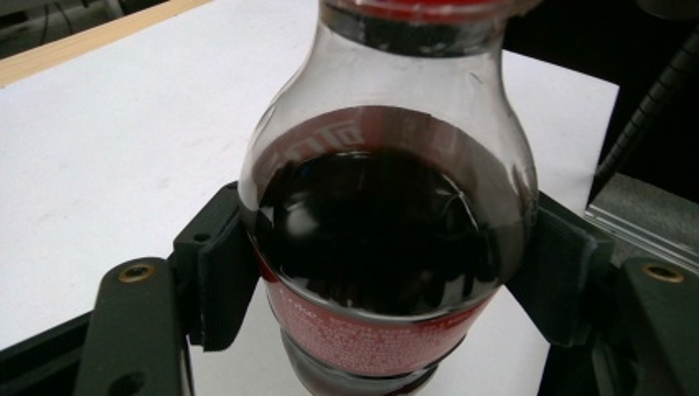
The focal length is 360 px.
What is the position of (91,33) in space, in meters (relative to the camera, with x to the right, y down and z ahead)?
(-0.318, -0.203, 0.437)

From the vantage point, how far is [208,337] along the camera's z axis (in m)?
0.08

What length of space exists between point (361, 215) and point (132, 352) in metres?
0.04

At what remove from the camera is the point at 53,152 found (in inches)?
11.08

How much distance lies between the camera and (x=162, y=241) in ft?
0.77

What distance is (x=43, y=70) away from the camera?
15.05 inches

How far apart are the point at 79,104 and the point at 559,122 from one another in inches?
17.70

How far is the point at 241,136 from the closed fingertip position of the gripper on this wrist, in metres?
0.23

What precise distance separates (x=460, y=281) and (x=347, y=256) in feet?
0.08

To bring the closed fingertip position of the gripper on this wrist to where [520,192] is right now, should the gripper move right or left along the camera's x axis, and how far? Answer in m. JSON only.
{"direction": "right", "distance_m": 0.025}

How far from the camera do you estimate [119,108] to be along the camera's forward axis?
323 millimetres

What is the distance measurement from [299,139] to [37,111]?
1.202 feet

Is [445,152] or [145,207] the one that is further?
[145,207]

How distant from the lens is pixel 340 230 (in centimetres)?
6.7

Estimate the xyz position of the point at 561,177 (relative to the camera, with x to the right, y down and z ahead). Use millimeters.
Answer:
(175, -17, 295)

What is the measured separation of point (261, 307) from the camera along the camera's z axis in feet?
0.69

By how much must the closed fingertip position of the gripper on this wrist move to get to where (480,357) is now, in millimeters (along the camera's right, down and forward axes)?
(63, 87, 88)

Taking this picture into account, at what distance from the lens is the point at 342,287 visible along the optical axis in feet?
0.23

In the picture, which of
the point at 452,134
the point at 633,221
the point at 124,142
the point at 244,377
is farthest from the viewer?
the point at 633,221

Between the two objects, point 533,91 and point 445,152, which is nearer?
point 445,152

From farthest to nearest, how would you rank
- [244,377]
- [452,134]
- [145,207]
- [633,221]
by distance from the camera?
1. [633,221]
2. [145,207]
3. [244,377]
4. [452,134]

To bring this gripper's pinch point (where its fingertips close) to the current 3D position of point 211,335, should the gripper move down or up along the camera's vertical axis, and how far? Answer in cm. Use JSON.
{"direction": "down", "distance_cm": 2.8}

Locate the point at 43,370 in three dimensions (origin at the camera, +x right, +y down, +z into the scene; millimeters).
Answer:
(-53, 30, 62)

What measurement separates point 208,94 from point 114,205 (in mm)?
142

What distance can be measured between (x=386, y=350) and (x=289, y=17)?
47.6cm

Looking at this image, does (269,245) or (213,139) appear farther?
(213,139)

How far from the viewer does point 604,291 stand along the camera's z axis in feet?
0.24
